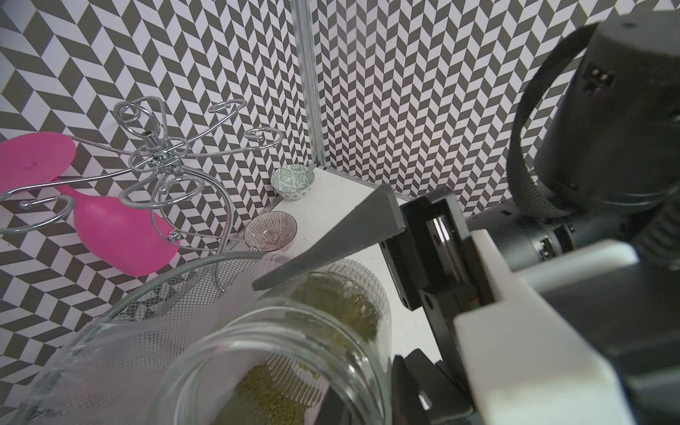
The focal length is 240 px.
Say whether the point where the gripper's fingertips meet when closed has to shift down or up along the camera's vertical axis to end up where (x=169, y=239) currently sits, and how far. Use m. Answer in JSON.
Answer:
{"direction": "up", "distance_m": 0.032}

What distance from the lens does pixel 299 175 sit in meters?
0.678

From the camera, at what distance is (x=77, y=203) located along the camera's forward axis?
25.6 centimetres

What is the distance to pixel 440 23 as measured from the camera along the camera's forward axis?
456mm

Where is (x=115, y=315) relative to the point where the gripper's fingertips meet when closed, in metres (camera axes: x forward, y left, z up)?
(0.095, 0.195, -0.017)

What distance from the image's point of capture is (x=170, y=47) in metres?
0.347

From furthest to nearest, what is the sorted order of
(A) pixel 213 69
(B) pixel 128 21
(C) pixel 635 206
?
(A) pixel 213 69 > (B) pixel 128 21 > (C) pixel 635 206

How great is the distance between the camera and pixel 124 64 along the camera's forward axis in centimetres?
31.2

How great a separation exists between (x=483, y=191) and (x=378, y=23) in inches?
17.71

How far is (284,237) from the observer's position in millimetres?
541

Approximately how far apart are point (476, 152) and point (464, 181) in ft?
0.264

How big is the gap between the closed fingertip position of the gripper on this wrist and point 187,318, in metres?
0.223

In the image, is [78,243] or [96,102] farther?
[78,243]

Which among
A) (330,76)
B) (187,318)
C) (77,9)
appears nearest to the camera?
(187,318)

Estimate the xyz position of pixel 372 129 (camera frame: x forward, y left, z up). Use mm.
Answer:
(664, -41, 252)

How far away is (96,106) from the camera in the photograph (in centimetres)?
30.4

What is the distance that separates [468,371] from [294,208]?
24.83 inches

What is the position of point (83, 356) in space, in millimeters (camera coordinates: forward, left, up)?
(175, 204, -90)

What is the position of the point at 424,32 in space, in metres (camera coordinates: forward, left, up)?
(0.475, -0.132, 0.363)

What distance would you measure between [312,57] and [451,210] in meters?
0.638

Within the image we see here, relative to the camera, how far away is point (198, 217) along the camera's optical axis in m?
0.482

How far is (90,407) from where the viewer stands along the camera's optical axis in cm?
17.8

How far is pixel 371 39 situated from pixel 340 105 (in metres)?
0.170

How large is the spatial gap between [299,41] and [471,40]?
0.370 metres

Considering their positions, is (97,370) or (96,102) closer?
(97,370)

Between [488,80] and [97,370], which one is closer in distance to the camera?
[97,370]

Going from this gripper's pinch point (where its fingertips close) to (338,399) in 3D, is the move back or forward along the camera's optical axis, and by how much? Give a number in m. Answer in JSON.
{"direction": "back", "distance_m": 0.026}
